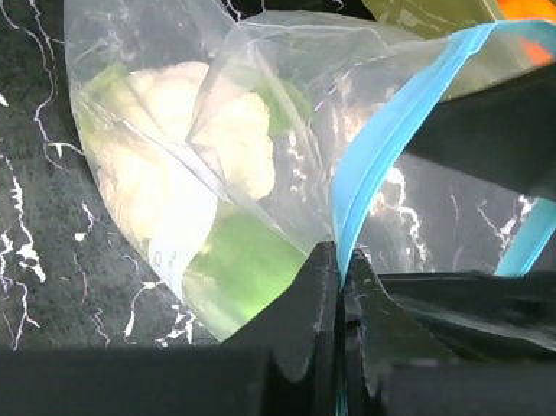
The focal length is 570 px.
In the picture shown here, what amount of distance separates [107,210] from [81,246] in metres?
0.029

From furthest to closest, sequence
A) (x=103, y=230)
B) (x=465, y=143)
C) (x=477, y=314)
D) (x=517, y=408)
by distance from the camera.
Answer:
(x=103, y=230)
(x=465, y=143)
(x=477, y=314)
(x=517, y=408)

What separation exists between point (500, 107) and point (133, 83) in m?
0.231

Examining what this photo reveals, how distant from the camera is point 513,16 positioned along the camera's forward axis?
1.182 ft

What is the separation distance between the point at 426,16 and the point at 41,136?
240mm

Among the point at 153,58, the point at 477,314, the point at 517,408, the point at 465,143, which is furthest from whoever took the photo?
the point at 153,58

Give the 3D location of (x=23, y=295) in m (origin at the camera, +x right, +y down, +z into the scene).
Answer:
(-0.159, 0.055, 0.380)

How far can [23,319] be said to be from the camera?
0.384 meters

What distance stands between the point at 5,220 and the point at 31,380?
1.183 ft

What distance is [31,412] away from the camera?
35 mm

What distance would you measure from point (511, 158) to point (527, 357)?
0.101m

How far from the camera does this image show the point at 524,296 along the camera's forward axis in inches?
4.99

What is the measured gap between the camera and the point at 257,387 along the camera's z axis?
0.126 ft

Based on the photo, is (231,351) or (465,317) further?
(465,317)

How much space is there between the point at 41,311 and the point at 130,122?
0.140 m

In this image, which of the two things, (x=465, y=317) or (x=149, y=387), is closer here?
(x=149, y=387)

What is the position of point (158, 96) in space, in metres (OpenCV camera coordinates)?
(-0.071, -0.067, 0.346)

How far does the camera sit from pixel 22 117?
1.155ft

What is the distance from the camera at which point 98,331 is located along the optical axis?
40.3 cm

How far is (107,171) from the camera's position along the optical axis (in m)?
0.362

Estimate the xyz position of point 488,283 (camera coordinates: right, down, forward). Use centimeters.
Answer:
(5.3, 1.9, 13.6)

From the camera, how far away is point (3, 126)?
35.0 centimetres

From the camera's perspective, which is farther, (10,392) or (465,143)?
(465,143)
